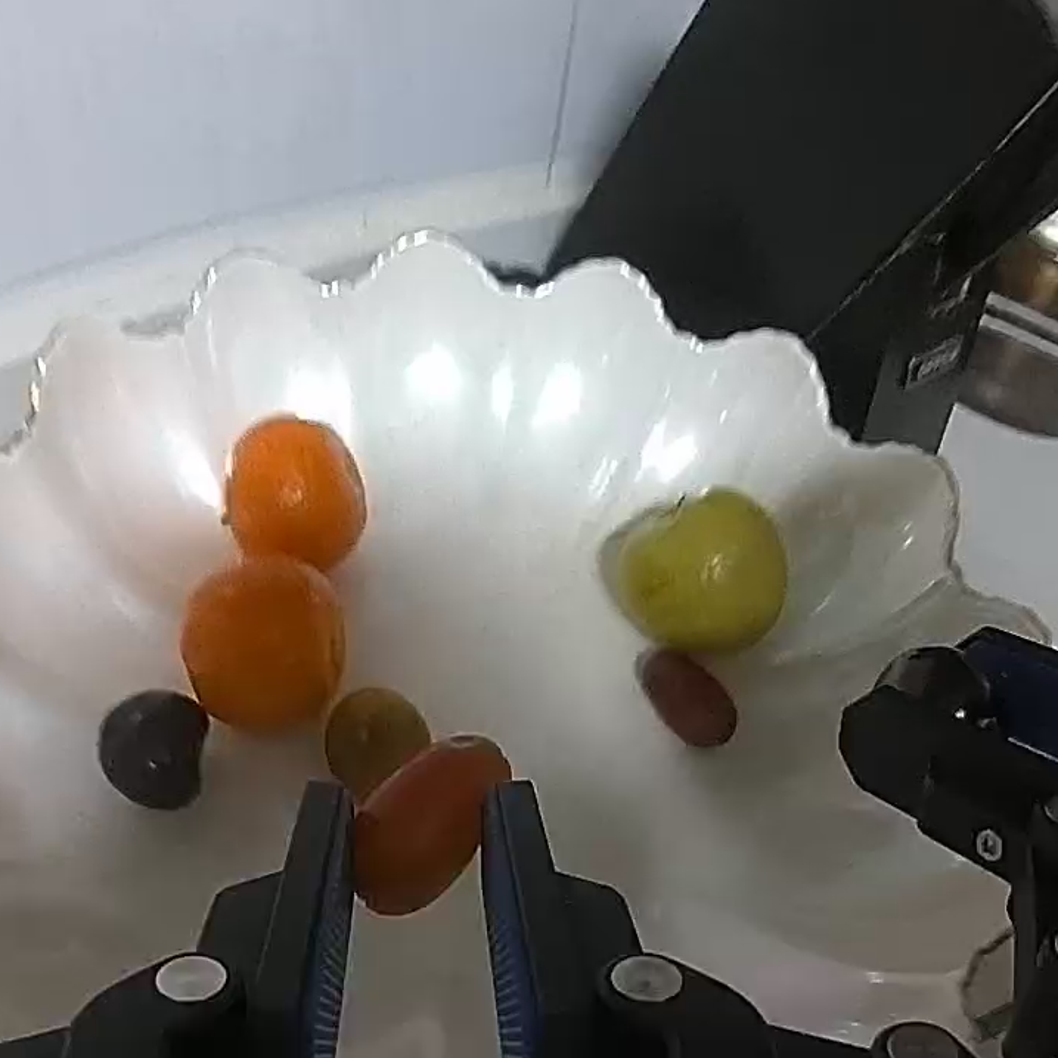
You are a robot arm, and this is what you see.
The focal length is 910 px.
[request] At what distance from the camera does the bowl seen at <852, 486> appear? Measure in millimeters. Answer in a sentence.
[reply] Looking through the camera, the bowl seen at <852, 486> is about 250 millimeters away.
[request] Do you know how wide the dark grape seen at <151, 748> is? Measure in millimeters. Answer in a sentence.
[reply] The width across the dark grape seen at <151, 748> works out to 26 millimeters.
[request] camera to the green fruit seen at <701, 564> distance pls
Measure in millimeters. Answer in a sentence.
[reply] The green fruit seen at <701, 564> has a depth from the camera of 235 millimeters.
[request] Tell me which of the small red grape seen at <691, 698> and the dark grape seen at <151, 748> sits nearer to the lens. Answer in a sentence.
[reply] Of the dark grape seen at <151, 748> and the small red grape seen at <691, 698>, the one nearer the lens is the dark grape.
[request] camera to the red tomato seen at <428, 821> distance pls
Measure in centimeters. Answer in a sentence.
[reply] Looking through the camera, the red tomato seen at <428, 821> is about 11.6 centimeters away.
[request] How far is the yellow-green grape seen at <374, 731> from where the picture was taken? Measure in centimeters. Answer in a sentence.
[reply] The distance between the lens and the yellow-green grape seen at <374, 731> is 21.2 centimeters.
